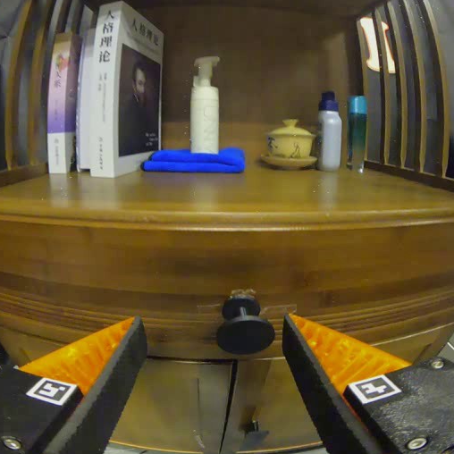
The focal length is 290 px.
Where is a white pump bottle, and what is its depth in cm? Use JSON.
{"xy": [205, 105], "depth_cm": 40.6}
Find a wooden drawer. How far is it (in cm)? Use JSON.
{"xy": [222, 284], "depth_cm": 19.8}
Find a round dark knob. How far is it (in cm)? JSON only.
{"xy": [245, 327], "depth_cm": 15.9}
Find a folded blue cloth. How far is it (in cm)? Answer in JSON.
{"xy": [195, 161], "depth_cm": 38.1}
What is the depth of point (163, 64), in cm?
48.6
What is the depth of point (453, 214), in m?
0.195
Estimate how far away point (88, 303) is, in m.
0.205
